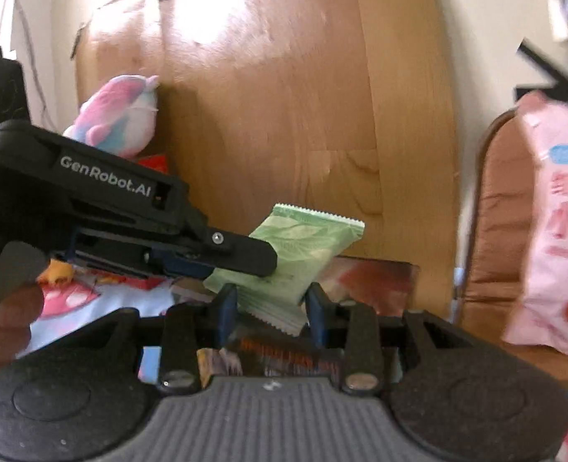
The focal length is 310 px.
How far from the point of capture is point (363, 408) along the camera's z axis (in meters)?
0.051

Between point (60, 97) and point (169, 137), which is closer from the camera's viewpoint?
point (169, 137)

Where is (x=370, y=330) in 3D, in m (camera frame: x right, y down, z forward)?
(0.024, 0.027, 0.079)

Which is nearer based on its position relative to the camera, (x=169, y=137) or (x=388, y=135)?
(x=388, y=135)

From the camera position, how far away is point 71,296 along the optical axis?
39.5cm

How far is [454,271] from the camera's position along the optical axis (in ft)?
1.096

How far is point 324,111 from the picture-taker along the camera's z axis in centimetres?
33.5

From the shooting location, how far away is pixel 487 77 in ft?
0.811

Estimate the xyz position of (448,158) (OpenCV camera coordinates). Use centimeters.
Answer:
(17.6, -7.5, 29.0)

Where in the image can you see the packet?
[307,241]

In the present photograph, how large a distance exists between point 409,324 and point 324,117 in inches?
11.89

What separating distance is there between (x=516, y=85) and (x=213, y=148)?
41.0 centimetres

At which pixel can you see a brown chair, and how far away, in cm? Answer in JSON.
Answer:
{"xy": [498, 220], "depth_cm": 28.0}

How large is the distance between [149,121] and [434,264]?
0.438 meters

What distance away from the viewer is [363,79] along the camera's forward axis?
0.297 m

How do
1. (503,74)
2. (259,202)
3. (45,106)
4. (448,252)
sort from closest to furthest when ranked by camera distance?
(503,74), (448,252), (259,202), (45,106)

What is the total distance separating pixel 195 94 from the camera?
41.8cm

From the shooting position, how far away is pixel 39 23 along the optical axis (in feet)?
1.611

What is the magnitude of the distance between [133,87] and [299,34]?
251mm

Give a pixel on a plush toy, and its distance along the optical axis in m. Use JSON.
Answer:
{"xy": [120, 120], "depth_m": 0.366}

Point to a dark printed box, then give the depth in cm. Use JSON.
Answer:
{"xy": [373, 278], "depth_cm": 25.9}
